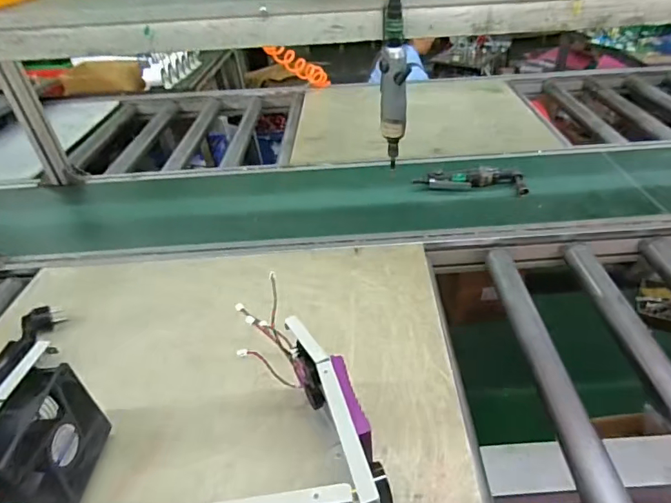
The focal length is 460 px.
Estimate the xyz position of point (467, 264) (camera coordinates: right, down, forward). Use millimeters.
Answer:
(254, 25, 850)

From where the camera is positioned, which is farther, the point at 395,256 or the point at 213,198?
the point at 213,198

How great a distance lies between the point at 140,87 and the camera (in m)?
1.835

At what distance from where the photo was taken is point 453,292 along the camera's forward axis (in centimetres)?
163.9

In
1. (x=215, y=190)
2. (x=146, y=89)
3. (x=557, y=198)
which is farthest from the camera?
(x=146, y=89)

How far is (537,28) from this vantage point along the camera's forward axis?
0.661m

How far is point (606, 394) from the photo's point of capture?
4.887 ft

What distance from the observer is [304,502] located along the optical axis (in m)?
0.340

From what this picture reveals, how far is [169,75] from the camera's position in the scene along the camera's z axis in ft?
6.007

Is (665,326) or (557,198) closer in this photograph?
(557,198)

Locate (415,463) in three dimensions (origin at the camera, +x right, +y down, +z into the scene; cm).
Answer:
(9.2, 23.9, 50.0)

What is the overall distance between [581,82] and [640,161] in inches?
29.02

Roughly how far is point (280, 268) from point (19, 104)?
0.733 meters

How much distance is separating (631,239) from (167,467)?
33.74 inches

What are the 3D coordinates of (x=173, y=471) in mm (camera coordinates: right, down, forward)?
(-183, 253, 536)

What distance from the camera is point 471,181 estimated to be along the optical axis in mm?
980

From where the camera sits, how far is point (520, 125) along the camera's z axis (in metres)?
1.249

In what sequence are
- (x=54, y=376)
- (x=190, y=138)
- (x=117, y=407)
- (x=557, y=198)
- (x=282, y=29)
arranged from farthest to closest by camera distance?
(x=190, y=138), (x=557, y=198), (x=282, y=29), (x=117, y=407), (x=54, y=376)

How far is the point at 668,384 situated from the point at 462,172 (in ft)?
1.872

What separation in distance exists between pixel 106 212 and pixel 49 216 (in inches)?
4.73

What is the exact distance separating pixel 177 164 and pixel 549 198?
1001 mm

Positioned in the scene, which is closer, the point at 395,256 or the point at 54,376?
the point at 54,376

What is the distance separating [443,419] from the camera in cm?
54.0
